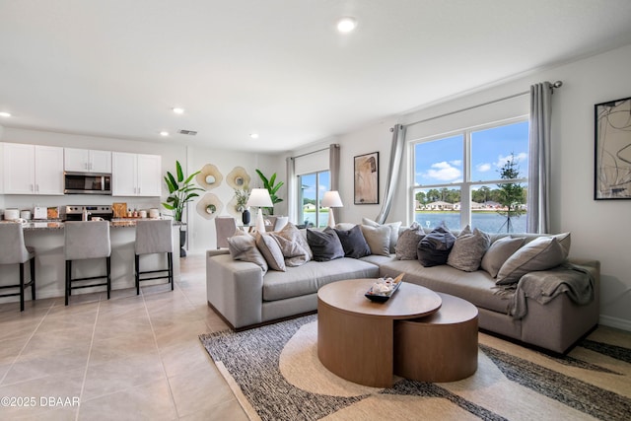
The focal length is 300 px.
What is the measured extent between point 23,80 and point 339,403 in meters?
4.60

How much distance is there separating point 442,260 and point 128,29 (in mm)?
3650

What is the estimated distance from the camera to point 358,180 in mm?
5578

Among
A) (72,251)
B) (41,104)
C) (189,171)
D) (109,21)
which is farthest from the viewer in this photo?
(189,171)

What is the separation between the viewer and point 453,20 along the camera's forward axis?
232 centimetres

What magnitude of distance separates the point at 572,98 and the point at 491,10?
1588mm

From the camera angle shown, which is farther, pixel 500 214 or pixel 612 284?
pixel 500 214

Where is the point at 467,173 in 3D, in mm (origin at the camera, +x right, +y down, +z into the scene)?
(2083, -512, 4051)

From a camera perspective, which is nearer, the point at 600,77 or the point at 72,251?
the point at 600,77

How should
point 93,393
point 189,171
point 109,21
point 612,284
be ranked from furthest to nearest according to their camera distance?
point 189,171
point 612,284
point 109,21
point 93,393

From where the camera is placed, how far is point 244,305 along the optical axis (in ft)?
8.71

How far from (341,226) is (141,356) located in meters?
2.84

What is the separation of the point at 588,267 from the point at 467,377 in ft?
5.48

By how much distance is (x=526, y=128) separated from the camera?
3479mm

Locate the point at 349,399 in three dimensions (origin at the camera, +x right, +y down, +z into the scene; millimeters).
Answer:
(200, 1113, 1741)

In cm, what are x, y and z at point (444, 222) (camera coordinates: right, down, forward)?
(182, 17, 420)

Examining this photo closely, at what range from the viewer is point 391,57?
292cm

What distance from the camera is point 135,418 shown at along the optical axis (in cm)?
162

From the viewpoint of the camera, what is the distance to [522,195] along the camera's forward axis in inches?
140

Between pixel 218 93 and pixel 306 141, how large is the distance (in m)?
3.13

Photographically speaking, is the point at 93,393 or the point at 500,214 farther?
the point at 500,214

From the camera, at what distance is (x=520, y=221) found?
356 centimetres

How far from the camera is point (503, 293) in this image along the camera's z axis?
8.14ft
